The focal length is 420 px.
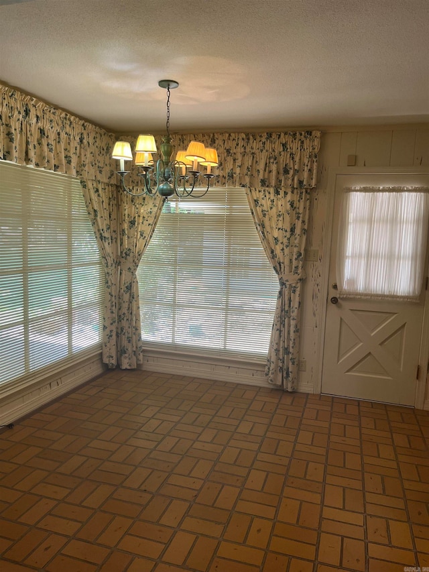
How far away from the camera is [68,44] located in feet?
7.69

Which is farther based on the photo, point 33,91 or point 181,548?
point 33,91

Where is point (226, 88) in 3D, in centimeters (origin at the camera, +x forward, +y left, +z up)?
(293, -9, 139)

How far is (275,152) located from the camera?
4043mm

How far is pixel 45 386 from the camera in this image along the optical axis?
3.83 m

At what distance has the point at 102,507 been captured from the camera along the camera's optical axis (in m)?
2.42

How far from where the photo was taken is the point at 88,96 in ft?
10.7

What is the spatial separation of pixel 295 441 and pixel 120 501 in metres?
1.44

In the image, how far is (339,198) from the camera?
4.03m

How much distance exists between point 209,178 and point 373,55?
1.23 metres

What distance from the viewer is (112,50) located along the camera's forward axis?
2.40 m

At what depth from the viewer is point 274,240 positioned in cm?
418

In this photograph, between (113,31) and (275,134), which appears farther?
(275,134)

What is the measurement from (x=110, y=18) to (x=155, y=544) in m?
2.64

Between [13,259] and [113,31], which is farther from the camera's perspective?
[13,259]

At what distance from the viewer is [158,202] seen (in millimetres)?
4484

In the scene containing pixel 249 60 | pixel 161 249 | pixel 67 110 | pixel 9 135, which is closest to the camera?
pixel 249 60

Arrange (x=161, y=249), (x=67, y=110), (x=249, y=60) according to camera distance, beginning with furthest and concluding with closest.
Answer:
(x=161, y=249) > (x=67, y=110) > (x=249, y=60)

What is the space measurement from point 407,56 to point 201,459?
285 cm

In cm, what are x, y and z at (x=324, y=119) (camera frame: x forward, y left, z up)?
(371, -97, 147)

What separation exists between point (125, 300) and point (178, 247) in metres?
0.85

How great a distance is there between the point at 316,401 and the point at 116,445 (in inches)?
78.7

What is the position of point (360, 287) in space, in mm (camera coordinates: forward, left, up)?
(4039, -1410, -13)
